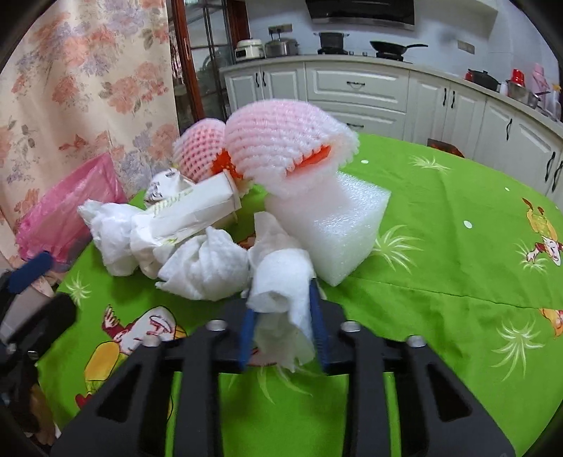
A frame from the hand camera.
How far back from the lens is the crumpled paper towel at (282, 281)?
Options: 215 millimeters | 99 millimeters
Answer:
99 millimeters
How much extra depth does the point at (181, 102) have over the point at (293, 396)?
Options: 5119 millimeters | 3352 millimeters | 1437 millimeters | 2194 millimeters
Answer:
1437 millimeters
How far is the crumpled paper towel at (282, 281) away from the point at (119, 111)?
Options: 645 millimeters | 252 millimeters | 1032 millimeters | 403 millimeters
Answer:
645 millimeters
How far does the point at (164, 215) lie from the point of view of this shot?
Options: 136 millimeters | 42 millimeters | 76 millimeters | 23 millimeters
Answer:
136 millimeters
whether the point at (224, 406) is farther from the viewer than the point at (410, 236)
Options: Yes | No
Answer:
No
